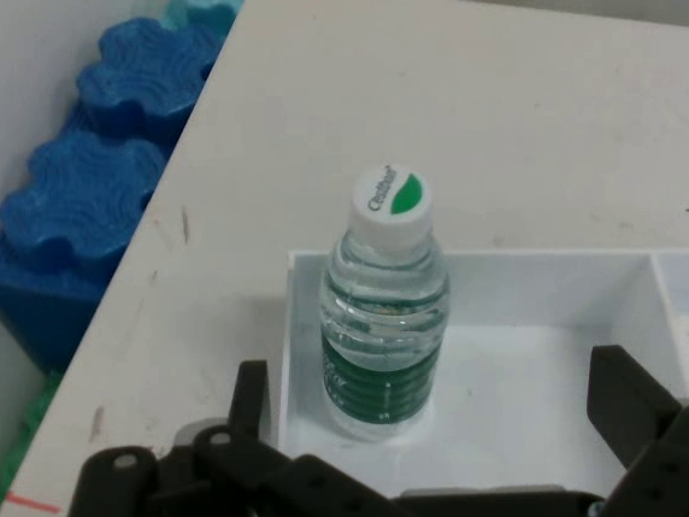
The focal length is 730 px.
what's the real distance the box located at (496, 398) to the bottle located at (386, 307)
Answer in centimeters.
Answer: 15.7
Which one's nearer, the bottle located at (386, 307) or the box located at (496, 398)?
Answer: bottle
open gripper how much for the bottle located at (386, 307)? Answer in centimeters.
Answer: 5.6
